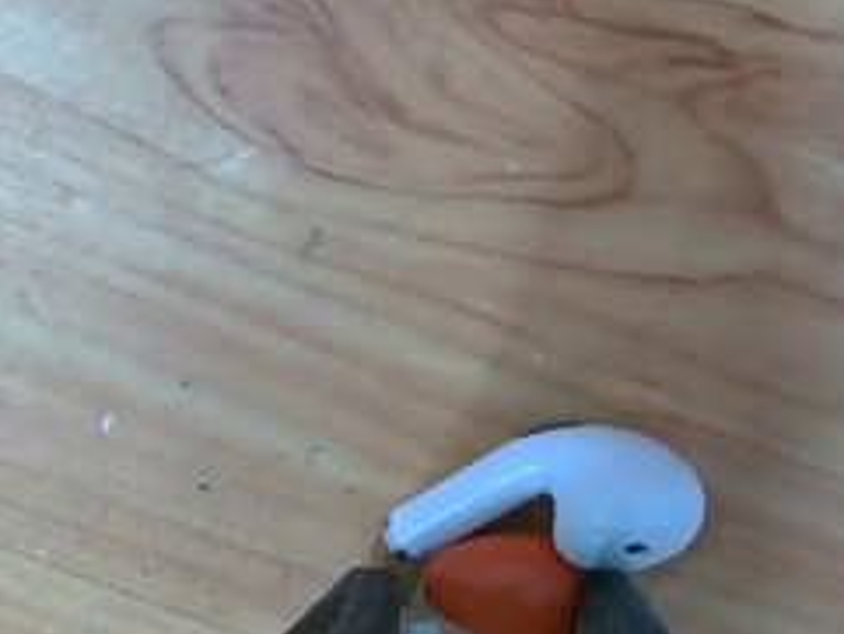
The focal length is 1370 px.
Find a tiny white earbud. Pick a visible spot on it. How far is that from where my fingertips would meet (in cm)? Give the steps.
Where the fingertips would meet: at (487, 609), depth ≈ 14.9 cm
Tiny white earbud: at (621, 492), depth ≈ 14.1 cm
Ahead = object depth - fingertip depth = 14.1 - 14.9 = -0.8 cm
Right of the fingertips ≈ 1.4 cm
Down from the fingertips ≈ -1.3 cm
Distance = sqrt(ahead^2 + right^2 + down^2) = sqrt((-0.8)^2 + 1.4^2 + (-1.3)^2) = 2.1 cm
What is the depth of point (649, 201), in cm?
13.2
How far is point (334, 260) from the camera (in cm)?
13.5
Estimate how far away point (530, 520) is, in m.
0.146
